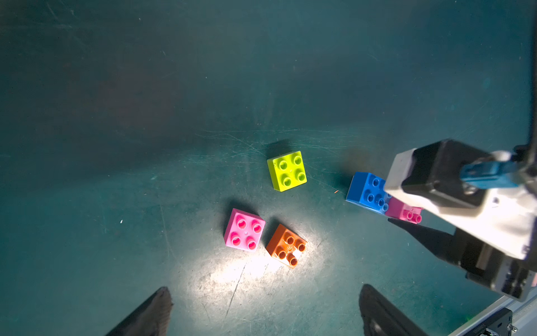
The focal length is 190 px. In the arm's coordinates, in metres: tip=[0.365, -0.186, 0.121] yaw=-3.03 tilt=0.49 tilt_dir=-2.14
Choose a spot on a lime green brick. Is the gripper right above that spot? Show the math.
Lime green brick: at (287, 170)
Spot straight below the gripper: (237, 222)
Offset right in the image ≈ 0.050 m
Offset up in the image ≈ 0.045 m
Image right, in the arm's axes = (cos(yaw), sin(yaw)) = (cos(-3.03), sin(-3.03)) = (-0.994, -0.111)
Image up, in the arm's axes = (-sin(yaw), cos(yaw)) = (0.111, -0.994)
Move = offset right · image right + offset up · image up = 0.050 · (-0.994, -0.111) + 0.045 · (0.111, -0.994) = (-0.045, -0.050) m
Target = tip + move = (0.365, -0.186) + (-0.045, -0.050) = (0.320, -0.236) m
Distance to move = √((-0.045)² + (-0.050)²) = 0.067 m
Lined up (within 0.02 m)? 0.067 ≥ 0.02, so no
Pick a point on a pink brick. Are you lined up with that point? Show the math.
Pink brick: at (245, 230)
Spot straight below the gripper: (237, 222)
Offset right in the image ≈ 0.008 m
Offset up in the image ≈ -0.008 m
Image right, in the arm's axes = (cos(yaw), sin(yaw)) = (cos(-3.03), sin(-3.03)) = (-0.994, -0.111)
Image up, in the arm's axes = (-sin(yaw), cos(yaw)) = (0.111, -0.994)
Move = offset right · image right + offset up · image up = 0.008 · (-0.994, -0.111) + (-0.008) · (0.111, -0.994) = (-0.009, 0.007) m
Target = tip + move = (0.365, -0.186) + (-0.009, 0.007) = (0.356, -0.179) m
Distance to move = √((-0.009)² + 0.007²) = 0.011 m
Lined up (within 0.02 m)? 0.011 < 0.02, so yes
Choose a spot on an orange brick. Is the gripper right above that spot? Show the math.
Orange brick: at (285, 245)
Spot straight below the gripper: (237, 222)
Offset right in the image ≈ 0.050 m
Offset up in the image ≈ -0.030 m
Image right, in the arm's axes = (cos(yaw), sin(yaw)) = (cos(-3.03), sin(-3.03)) = (-0.994, -0.111)
Image up, in the arm's axes = (-sin(yaw), cos(yaw)) = (0.111, -0.994)
Move = offset right · image right + offset up · image up = 0.050 · (-0.994, -0.111) + (-0.030) · (0.111, -0.994) = (-0.053, 0.024) m
Target = tip + move = (0.365, -0.186) + (-0.053, 0.024) = (0.312, -0.162) m
Distance to move = √((-0.053)² + 0.024²) = 0.058 m
Lined up (within 0.02 m)? 0.058 ≥ 0.02, so no
